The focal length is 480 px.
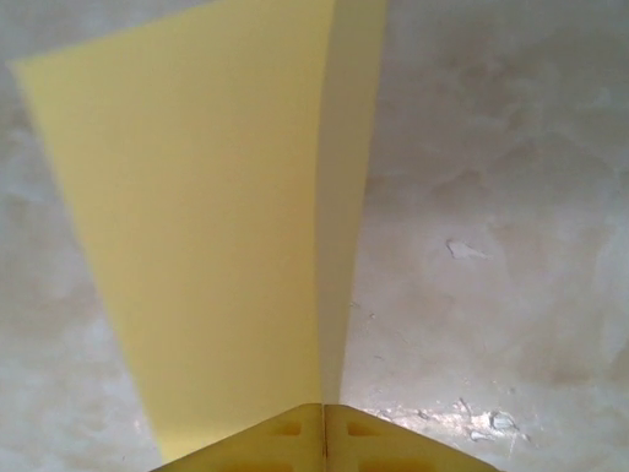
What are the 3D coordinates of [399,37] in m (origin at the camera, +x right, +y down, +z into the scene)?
(0.033, -0.076, 0.186)

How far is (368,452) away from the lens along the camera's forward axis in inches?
2.78

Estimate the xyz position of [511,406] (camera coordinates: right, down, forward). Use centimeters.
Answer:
(8.0, 6.9, 19.2)

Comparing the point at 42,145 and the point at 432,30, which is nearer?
the point at 432,30

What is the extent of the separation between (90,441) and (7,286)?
8.0cm

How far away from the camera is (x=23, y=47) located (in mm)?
206

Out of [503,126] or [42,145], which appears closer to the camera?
[503,126]

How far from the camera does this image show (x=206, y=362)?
0.680ft

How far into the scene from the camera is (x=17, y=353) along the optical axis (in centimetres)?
21.8

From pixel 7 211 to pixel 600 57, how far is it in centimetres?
25.0

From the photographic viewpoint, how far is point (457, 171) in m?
0.187

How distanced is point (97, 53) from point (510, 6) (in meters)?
0.165

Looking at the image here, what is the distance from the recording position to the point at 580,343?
18.6cm

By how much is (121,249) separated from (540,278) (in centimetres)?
17.3

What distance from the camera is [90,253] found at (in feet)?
0.688

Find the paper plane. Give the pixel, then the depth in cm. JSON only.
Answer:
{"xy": [209, 194], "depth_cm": 20.1}

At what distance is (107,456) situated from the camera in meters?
0.217

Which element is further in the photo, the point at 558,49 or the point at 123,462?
the point at 123,462
